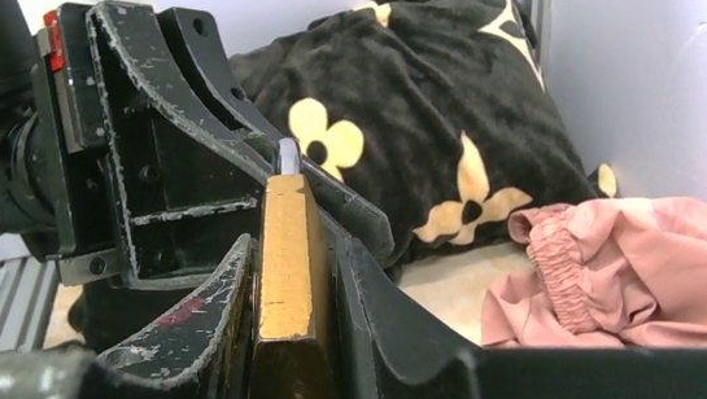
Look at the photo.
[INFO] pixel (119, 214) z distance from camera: 186 millimeters
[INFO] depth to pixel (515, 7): 735 millimeters
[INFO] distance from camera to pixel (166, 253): 193 millimeters
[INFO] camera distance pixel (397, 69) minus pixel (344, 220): 445 millimeters
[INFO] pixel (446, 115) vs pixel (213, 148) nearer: pixel (213, 148)
